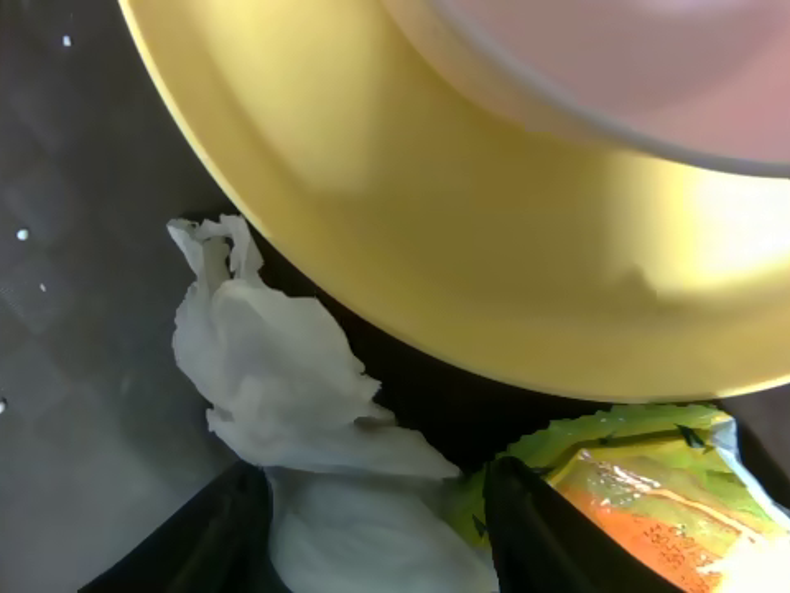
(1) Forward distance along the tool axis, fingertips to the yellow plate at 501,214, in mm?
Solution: The yellow plate at 501,214: 27 mm.
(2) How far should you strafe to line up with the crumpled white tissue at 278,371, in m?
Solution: That's 0.014 m left.
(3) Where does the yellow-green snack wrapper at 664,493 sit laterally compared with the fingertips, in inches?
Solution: Roughly 2.1 in right.
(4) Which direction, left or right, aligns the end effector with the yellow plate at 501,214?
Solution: I'd say right.
